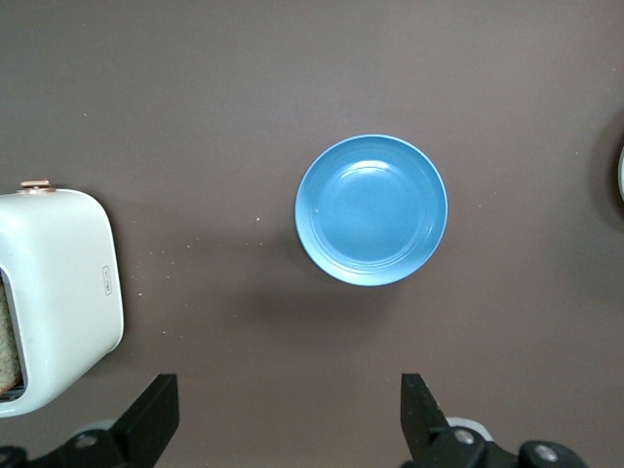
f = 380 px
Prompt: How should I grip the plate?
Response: Grip it gently by the rim and keep it level.

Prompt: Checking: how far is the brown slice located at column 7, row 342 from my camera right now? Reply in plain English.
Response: Somewhere near 368 millimeters.

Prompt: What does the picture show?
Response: A blue plate sits on a brownish-grey surface with a white toaster holding bread on the left, part of a white object at the right edge, and black gripper fingers at the bottom.

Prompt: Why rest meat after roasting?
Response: Resting lets the juices settle so the meat stays moist when cut.

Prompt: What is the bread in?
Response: The white toaster

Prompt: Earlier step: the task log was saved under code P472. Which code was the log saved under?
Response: P472

